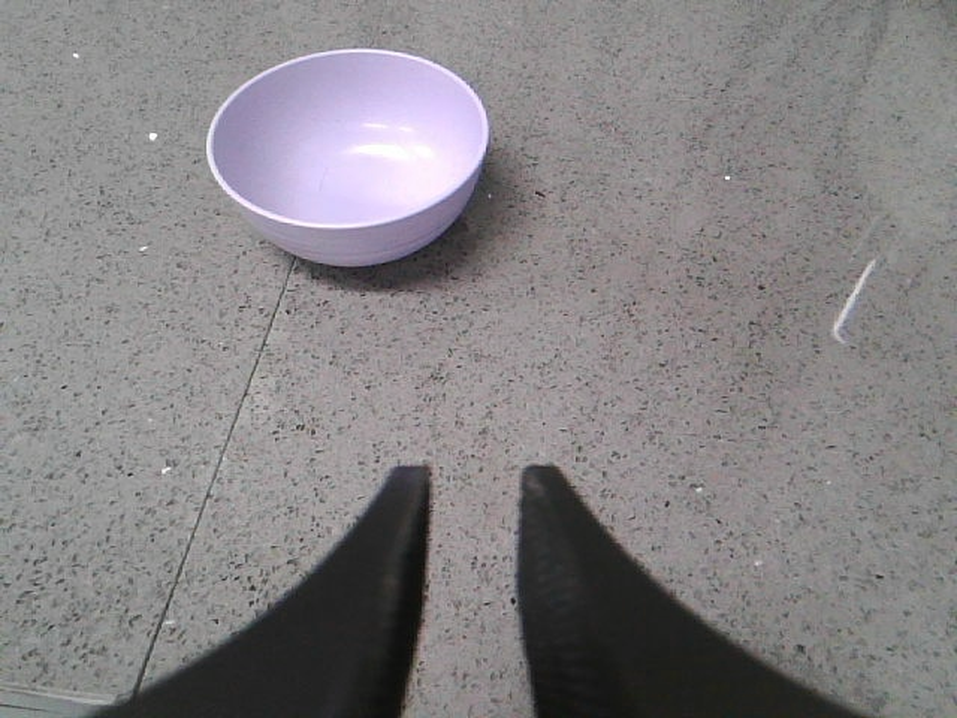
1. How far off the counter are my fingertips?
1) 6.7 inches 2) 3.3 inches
1
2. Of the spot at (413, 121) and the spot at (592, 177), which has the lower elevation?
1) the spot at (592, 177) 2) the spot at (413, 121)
1
